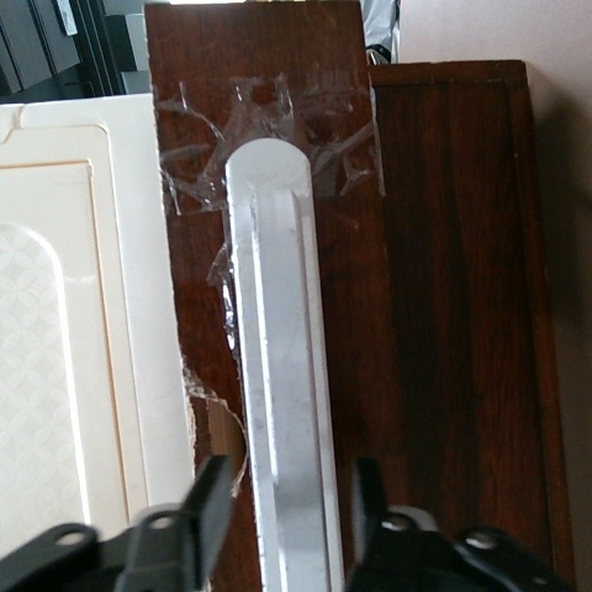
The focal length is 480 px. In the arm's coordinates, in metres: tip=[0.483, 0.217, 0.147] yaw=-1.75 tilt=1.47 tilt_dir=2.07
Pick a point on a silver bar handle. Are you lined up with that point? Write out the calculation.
Silver bar handle: at (279, 321)
Spot straight below the gripper: (283, 456)
Gap right in the picture ~ -0.025 m
Gap up in the picture ~ 0.042 m
Picture right, in the arm's axes = (cos(yaw), sin(yaw)) = (cos(-1.75), sin(-1.75)) = (-0.178, -0.984)
Picture up, in the arm's axes = (-sin(yaw), cos(yaw)) = (0.984, -0.178)
Move = gap right * picture right + gap up * picture up = -0.025 * (-0.178, -0.984) + 0.042 * (0.984, -0.178) = (0.046, 0.017) m
Target = tip + move = (0.483, 0.217) + (0.046, 0.017) = (0.529, 0.234) m
Distance to move = sqrt(0.046**2 + 0.017**2) = 0.049 m
Lined up (within 0.02 m)? 0.049 >= 0.02, so no
